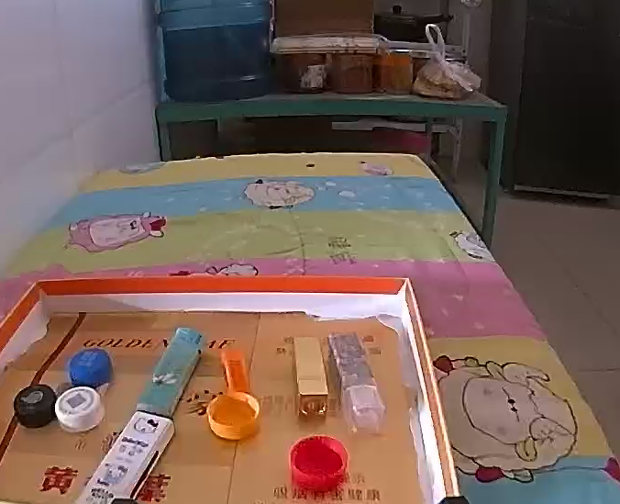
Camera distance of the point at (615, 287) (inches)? I'd say 62.6 in.
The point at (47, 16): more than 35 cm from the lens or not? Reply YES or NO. YES.
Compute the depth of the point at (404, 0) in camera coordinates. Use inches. Looks like 92.9 in.
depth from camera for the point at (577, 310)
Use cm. The point at (577, 310) sits about 146.8 cm away.
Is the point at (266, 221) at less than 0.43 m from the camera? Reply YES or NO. NO.
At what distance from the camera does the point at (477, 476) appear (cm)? About 28.6 cm.
